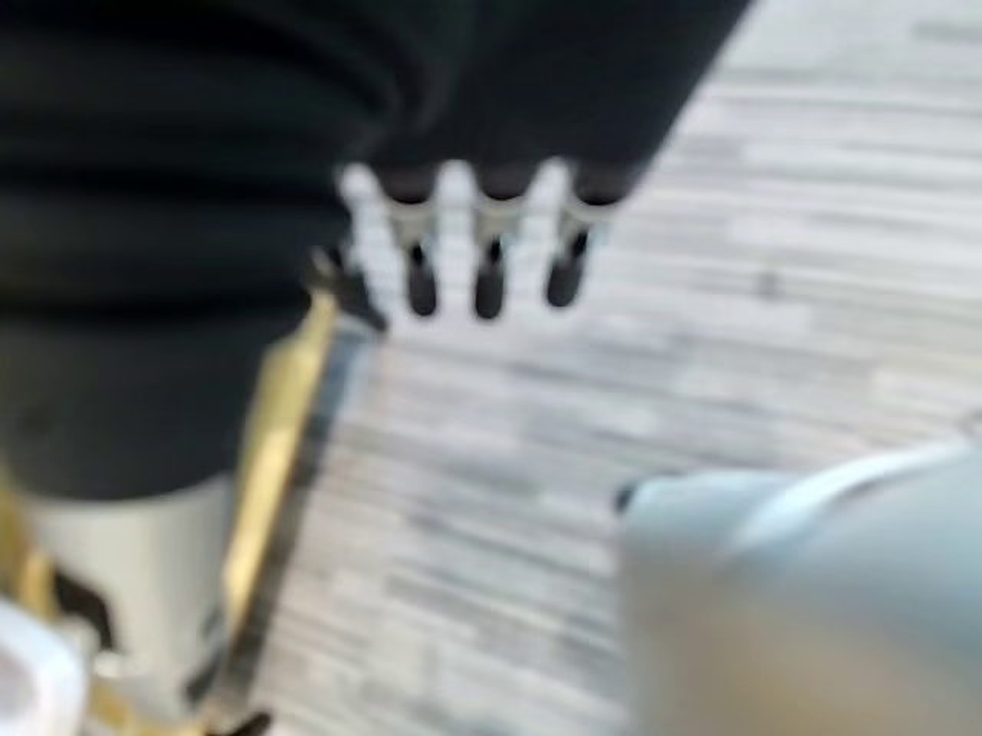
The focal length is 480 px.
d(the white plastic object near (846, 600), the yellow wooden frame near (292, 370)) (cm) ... 53.2
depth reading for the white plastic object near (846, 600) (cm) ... 15.5
